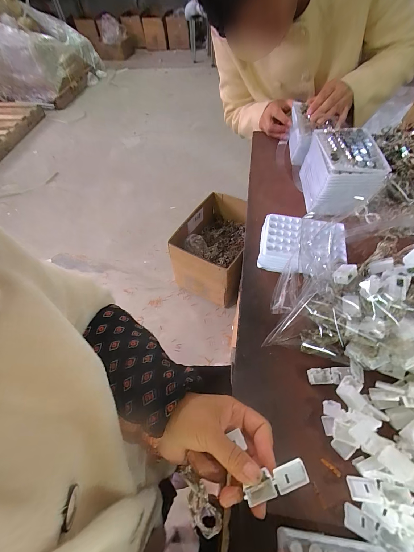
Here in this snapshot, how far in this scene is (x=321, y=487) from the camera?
259 mm

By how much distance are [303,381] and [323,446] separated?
0.224 feet

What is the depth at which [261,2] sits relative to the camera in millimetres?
457

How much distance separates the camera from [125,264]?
1390 mm

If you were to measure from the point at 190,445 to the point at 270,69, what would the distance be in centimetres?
79.4

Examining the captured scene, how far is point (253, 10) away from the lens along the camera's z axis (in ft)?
1.52

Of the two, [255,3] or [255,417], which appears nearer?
[255,417]

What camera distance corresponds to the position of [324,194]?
1.396 feet

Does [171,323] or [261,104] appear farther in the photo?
[171,323]

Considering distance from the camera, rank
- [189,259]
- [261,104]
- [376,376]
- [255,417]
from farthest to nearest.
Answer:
[189,259]
[261,104]
[376,376]
[255,417]

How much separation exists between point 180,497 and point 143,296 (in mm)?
795

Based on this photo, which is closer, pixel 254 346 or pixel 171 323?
pixel 254 346

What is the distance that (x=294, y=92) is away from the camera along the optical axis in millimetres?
705

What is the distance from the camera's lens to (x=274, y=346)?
1.107ft

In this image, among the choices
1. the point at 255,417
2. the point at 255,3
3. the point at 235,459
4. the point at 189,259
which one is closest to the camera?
the point at 235,459

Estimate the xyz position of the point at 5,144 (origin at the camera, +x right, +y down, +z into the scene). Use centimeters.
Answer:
(-159.4, -104.3, 195.4)

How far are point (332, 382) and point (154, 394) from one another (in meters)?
0.22

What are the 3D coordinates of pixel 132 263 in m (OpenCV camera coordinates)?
(-0.416, -0.072, 1.378)

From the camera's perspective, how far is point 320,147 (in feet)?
1.48

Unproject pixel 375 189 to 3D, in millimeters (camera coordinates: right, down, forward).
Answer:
(281, -145, 413)

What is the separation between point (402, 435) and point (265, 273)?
0.831ft

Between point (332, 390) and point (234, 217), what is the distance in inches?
43.06

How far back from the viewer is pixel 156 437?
0.23 metres
